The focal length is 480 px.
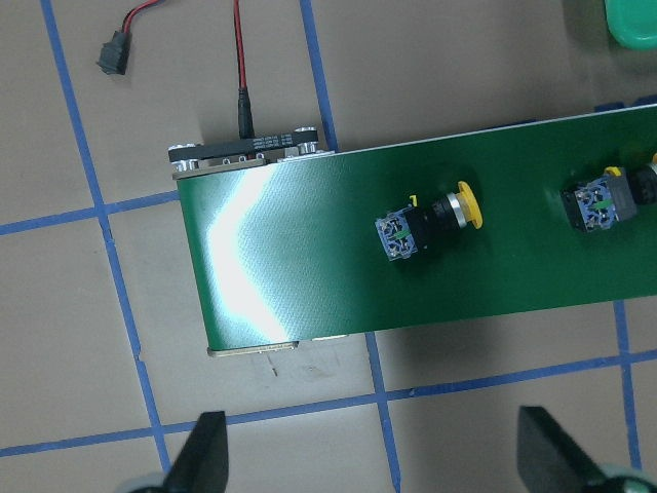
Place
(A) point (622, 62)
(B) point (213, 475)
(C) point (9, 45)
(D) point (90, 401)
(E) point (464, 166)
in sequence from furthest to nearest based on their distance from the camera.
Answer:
1. (D) point (90, 401)
2. (C) point (9, 45)
3. (A) point (622, 62)
4. (E) point (464, 166)
5. (B) point (213, 475)

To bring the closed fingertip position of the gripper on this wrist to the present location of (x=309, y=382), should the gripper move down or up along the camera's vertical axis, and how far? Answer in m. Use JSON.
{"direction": "down", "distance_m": 0.080}

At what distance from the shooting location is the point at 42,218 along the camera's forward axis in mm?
479

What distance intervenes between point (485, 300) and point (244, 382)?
258 mm

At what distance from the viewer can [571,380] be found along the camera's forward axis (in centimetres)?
47.1

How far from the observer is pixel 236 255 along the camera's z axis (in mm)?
398

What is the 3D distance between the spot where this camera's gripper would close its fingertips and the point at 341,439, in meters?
0.36

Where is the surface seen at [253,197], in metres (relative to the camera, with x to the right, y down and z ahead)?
(-0.064, -0.042, 0.390)

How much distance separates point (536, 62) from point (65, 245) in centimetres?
48.6

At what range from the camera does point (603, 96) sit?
42.8 cm

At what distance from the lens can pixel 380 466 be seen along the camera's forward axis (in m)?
0.50

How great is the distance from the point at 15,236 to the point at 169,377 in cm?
21.2

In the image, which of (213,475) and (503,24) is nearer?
(213,475)

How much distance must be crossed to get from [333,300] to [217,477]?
0.27m

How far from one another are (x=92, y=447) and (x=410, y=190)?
43.7cm

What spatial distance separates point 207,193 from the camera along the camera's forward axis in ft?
1.29

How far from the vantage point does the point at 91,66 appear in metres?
0.45

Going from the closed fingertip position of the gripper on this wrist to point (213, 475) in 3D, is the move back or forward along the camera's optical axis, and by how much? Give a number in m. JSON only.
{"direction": "back", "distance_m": 0.031}

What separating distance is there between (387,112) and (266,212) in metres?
0.15

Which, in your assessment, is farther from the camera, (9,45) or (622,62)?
(9,45)

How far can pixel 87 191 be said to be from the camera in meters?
0.47

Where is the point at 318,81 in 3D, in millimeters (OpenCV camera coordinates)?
(-12, -155, 443)

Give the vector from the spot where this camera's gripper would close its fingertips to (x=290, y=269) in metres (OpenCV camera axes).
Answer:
(-0.047, -0.040, 0.236)

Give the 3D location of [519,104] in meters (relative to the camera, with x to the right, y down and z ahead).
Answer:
(0.172, -0.132, 0.434)

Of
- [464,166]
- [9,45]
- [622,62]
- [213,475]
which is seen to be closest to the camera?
[213,475]

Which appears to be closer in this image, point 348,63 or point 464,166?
point 464,166

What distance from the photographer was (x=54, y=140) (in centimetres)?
46.6
